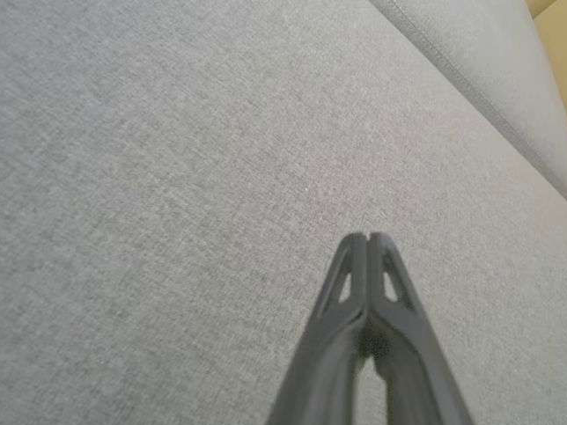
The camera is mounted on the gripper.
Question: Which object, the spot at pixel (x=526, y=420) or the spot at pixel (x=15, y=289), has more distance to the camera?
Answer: spot at pixel (x=526, y=420)

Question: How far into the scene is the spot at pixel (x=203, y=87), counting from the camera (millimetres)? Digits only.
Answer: 201

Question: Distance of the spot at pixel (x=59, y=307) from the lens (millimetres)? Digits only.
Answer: 138

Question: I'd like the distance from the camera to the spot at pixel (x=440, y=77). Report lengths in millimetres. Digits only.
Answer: 395

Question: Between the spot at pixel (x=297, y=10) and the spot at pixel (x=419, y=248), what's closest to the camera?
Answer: spot at pixel (x=419, y=248)

